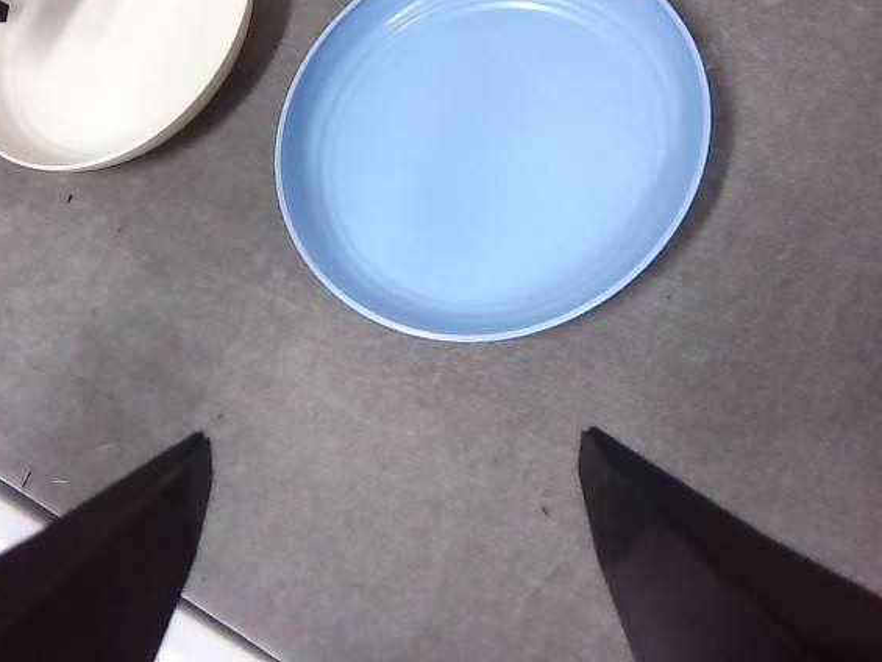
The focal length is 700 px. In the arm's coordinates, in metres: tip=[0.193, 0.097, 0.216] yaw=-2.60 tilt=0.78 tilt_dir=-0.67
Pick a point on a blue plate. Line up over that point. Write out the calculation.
Blue plate: at (494, 139)
Where the gripper would land: (545, 504)
Error right in the picture ≈ -0.012 m
Error up in the picture ≈ 0.170 m
Picture right, in the arm's axes = (cos(yaw), sin(yaw)) = (cos(-2.60), sin(-2.60)) = (-0.857, -0.516)
Picture up, in the arm's axes = (-sin(yaw), cos(yaw)) = (0.516, -0.857)
Move = error right × picture right + error up × picture up = -0.012 × (-0.857, -0.516) + 0.170 × (0.516, -0.857) = (0.098, -0.139) m
Target = tip + move = (0.193, 0.097) + (0.098, -0.139) = (0.291, -0.042) m
Distance to move = √(0.098² + (-0.139)²) = 0.170 m
Lined up to begin with (within 0.02 m)? 0.170 ≥ 0.02, so no
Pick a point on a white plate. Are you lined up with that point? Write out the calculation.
White plate: at (110, 38)
Where the gripper would land: (545, 504)
Error right in the picture ≈ -0.238 m
Error up in the picture ≈ 0.269 m
Picture right, in the arm's axes = (cos(yaw), sin(yaw)) = (cos(-2.60), sin(-2.60)) = (-0.857, -0.516)
Picture up, in the arm's axes = (-sin(yaw), cos(yaw)) = (0.516, -0.857)
Move = error right × picture right + error up × picture up = -0.238 × (-0.857, -0.516) + 0.269 × (0.516, -0.857) = (0.343, -0.108) m
Target = tip + move = (0.193, 0.097) + (0.343, -0.108) = (0.536, -0.011) m
Distance to move = √(0.343² + (-0.108)²) = 0.360 m
Lined up (within 0.02 m)? 0.360 ≥ 0.02, so no
